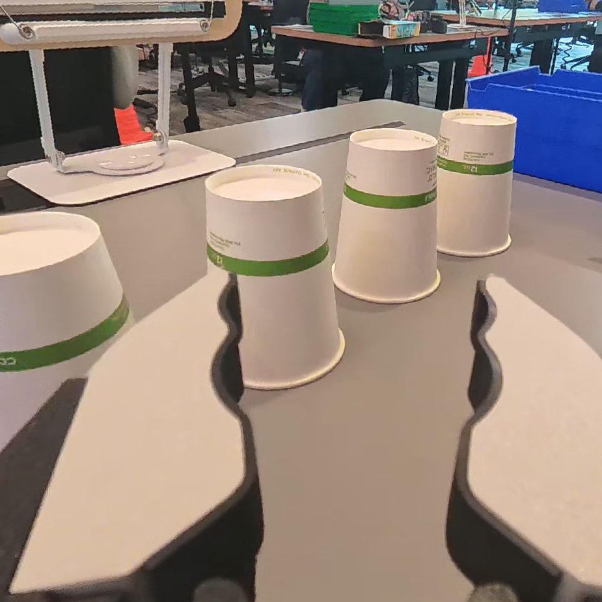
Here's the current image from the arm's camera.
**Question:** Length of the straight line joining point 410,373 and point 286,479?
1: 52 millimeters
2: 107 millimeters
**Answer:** 2

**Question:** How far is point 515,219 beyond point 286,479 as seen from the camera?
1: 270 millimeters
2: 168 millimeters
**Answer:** 1

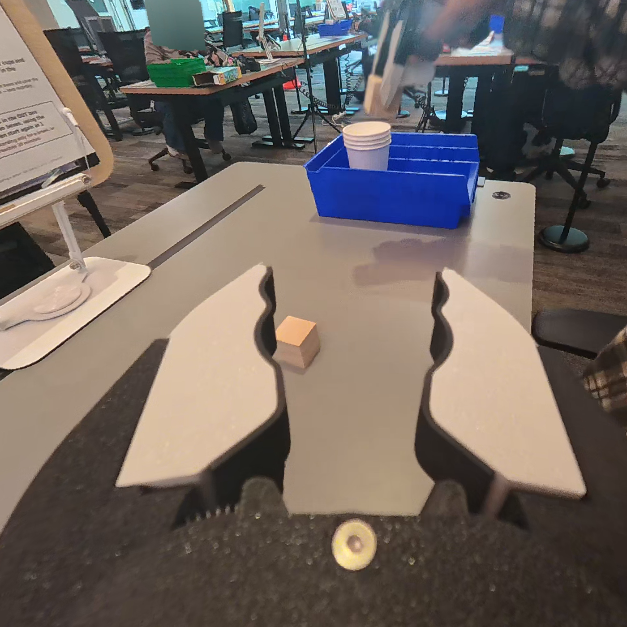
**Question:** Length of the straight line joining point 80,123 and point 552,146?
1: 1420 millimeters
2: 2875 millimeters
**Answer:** 2

